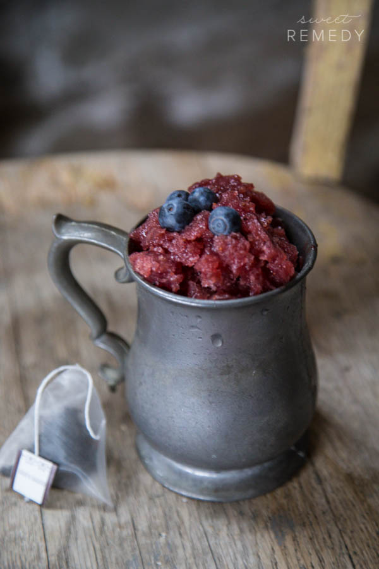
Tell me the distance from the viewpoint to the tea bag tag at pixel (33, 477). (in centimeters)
approximately 45.6 cm
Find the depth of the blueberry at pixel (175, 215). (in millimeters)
approximately 417 mm
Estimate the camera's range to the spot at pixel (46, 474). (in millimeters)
approximately 454 mm
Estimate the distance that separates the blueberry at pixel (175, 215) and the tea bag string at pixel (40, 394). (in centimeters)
approximately 12.0 cm
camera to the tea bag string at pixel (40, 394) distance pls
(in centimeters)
approximately 46.4 cm
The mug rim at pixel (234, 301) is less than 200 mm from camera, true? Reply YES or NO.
NO
